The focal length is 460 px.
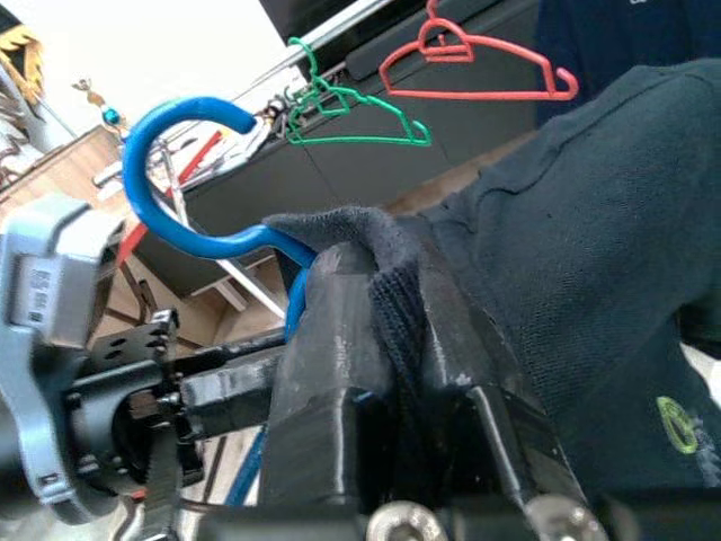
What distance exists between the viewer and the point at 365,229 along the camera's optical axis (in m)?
0.092

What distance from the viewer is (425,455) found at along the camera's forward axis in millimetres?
65

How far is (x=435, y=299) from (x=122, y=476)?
0.135m

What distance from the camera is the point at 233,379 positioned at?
0.509 feet

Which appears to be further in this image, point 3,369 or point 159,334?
point 159,334

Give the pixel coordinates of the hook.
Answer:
(136, 169)

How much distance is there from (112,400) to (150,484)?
0.029m

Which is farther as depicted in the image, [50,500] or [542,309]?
[50,500]

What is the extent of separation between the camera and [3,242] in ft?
0.400

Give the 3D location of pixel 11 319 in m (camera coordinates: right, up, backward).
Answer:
(-0.099, -0.016, -0.130)

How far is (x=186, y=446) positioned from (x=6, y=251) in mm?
82

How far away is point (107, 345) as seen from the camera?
164 millimetres

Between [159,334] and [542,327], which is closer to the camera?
[542,327]

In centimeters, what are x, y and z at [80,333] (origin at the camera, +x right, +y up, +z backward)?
(-8.6, -2.1, -13.9)

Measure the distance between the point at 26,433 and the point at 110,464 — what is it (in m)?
0.026

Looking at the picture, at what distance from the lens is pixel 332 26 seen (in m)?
0.698

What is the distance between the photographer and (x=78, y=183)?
1124mm

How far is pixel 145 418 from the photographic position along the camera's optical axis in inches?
6.06
